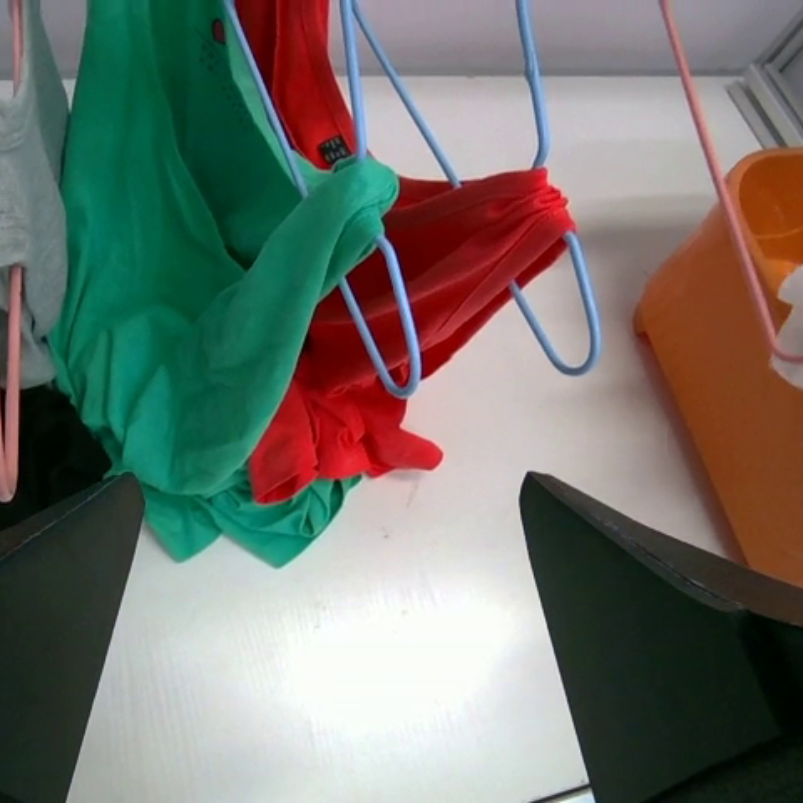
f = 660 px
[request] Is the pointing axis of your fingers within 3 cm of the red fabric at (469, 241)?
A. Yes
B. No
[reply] B. No
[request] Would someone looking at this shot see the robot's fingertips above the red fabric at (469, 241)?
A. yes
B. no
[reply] B. no
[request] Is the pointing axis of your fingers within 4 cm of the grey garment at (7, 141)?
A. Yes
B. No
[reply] B. No
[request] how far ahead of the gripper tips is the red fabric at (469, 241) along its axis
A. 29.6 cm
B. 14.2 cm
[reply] B. 14.2 cm
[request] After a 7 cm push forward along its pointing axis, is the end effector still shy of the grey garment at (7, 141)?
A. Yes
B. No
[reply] A. Yes
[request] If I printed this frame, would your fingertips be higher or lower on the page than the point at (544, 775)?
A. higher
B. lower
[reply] A. higher
